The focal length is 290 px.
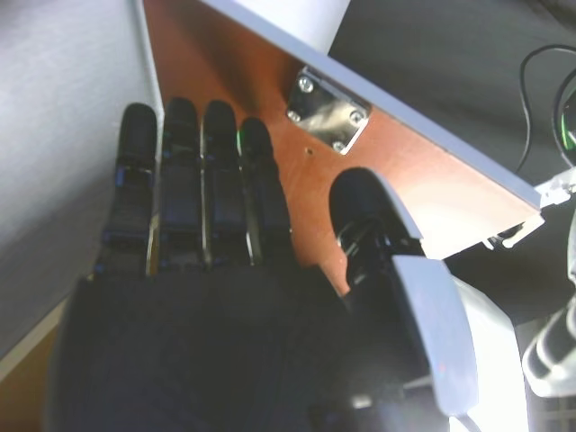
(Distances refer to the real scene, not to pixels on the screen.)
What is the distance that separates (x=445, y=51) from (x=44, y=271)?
730mm

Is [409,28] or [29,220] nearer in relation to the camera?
[29,220]

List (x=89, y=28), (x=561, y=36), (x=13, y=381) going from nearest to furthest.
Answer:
(x=89, y=28), (x=13, y=381), (x=561, y=36)

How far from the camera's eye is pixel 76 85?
15.7 cm

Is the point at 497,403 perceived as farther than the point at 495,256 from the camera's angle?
No

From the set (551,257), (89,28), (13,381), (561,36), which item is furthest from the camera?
(551,257)

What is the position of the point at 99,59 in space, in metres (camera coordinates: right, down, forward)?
(-0.111, -0.100, 0.159)

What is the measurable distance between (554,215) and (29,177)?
888 mm

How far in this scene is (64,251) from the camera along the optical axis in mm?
238

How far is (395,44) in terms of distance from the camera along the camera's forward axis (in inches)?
23.29

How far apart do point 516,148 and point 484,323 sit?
374mm

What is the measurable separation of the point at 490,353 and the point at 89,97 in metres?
0.720

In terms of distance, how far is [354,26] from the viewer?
1.999 feet

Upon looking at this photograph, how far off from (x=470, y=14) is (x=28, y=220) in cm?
72.2

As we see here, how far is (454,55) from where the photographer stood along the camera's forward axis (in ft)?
1.809

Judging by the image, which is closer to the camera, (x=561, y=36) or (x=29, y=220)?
(x=29, y=220)

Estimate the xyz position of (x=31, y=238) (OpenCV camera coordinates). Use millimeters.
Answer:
(-184, 4, 195)

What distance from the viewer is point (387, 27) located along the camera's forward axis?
581 millimetres

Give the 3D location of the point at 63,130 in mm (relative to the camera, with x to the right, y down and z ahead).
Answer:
(-138, -62, 168)

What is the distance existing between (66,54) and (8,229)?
11.5 centimetres

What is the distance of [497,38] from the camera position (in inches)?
19.86

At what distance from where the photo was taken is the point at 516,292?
2.518ft

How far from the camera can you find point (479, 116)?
589 mm
